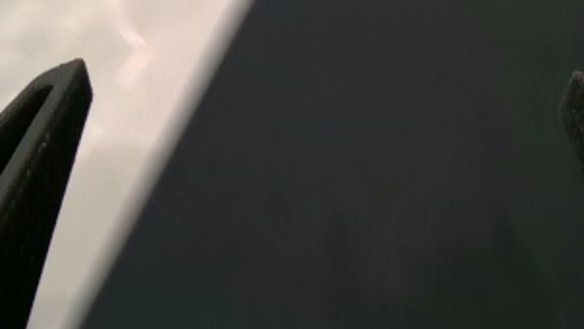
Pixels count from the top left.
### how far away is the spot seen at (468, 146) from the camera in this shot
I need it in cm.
42.5cm.

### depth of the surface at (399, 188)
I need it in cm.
41.8cm.

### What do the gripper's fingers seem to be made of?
Black plastic, it seems

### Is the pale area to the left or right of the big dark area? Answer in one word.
Left

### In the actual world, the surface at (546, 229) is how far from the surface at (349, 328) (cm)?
13.3cm.

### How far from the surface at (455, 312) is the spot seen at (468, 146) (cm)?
11.4cm.

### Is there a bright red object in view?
No, nothing bright red

